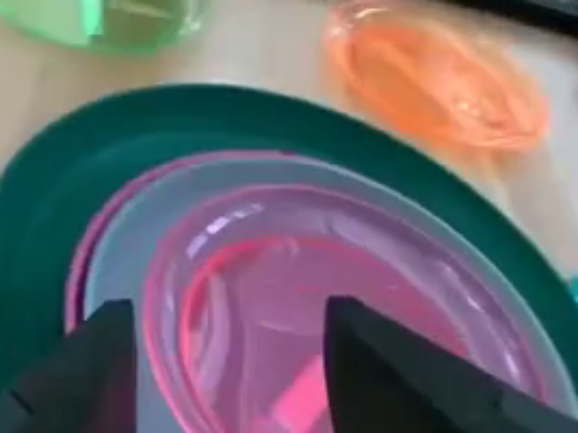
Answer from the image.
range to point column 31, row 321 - 22.9 cm
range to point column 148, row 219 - 26.6 cm
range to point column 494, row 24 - 61.7 cm
